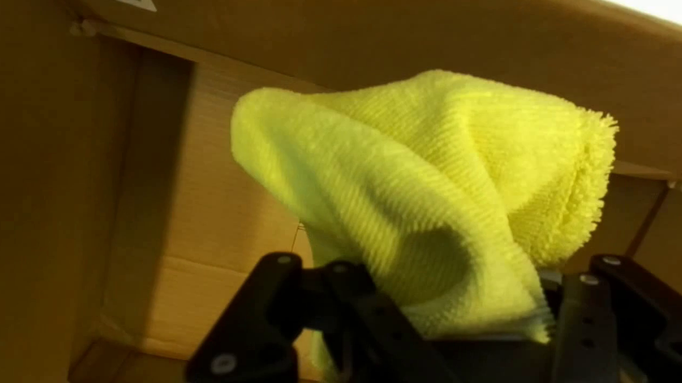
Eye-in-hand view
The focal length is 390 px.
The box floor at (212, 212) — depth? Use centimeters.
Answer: About 35.8 cm.
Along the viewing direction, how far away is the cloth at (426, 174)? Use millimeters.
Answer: Approximately 117 mm.
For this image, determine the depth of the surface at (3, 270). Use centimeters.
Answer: I'd estimate 21.6 cm.
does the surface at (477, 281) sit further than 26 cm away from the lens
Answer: No
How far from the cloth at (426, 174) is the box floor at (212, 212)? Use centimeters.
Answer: It's about 28.1 cm.
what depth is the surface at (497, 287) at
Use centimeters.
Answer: Approximately 10.6 cm.
